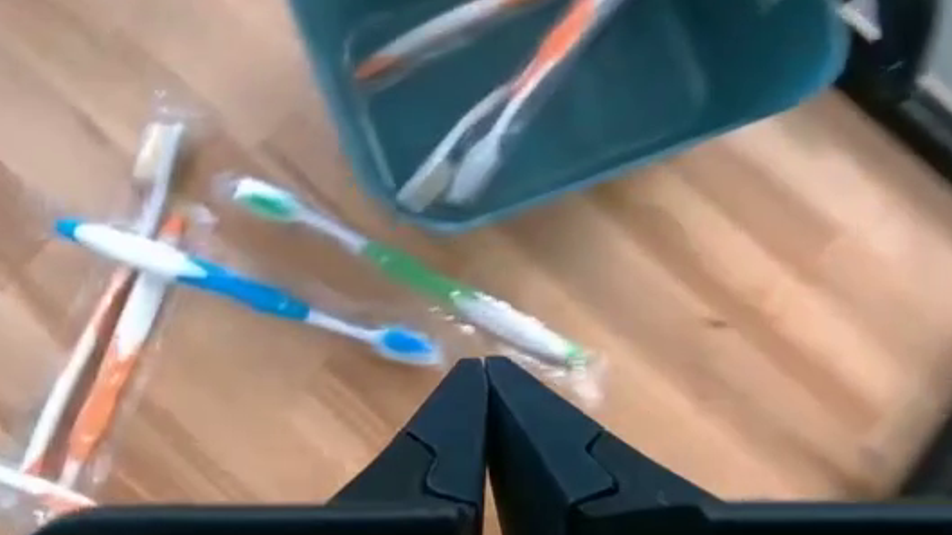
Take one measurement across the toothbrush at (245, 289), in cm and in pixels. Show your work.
True size ~ 18.7 cm
Edges: (58, 223), (442, 359)
Size in the image = sqrt((442 - 58)**2 + (359 - 223)**2) = 407 px
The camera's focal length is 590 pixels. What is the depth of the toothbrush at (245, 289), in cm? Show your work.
Distance from the camera = focal length * true size / size in the image = 590 * 18.7 / 407 = 27.1 cm
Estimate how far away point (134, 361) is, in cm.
27.2
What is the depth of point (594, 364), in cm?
29.0
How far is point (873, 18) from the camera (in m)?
0.30
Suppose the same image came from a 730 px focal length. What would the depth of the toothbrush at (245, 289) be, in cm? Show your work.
Distance from the camera = focal length * true size / size in the image = 730 * 18.7 / 407 = 33.5 cm
